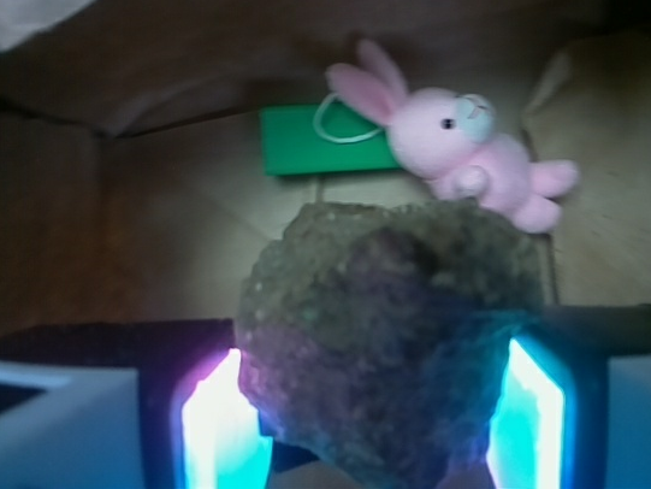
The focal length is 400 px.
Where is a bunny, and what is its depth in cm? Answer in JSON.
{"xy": [443, 140], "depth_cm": 17.4}
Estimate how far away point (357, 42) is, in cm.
18.0
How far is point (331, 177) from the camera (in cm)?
20.5
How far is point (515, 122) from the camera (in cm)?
19.9
